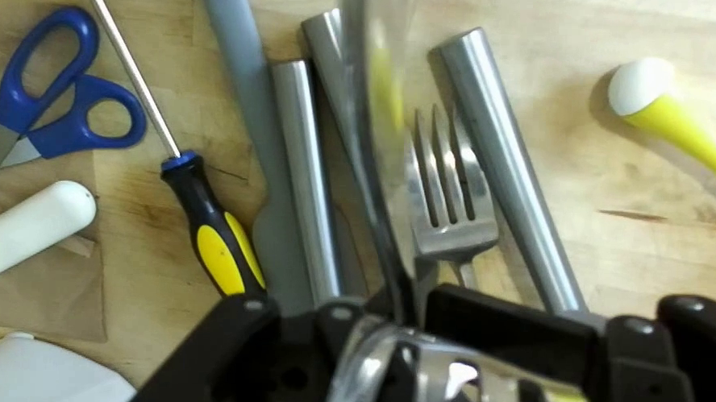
How far is the fork near [454, 215] from where the picture was taken?
A. 30.4 cm
B. 13.9 cm
A
How far does pixel [14, 382] lie from the point of view of this shot?
A. 32.4 cm
B. 46.6 cm
A
How far is it from the fork near [454, 215] over to pixel [80, 232]?
A. 21.6 cm
B. 12.5 cm
C. 37.2 cm
A
Need depth of pixel [468, 22] from the camera.
A. 3.3 cm
B. 28.2 cm
C. 13.9 cm
D. 6.8 cm
B
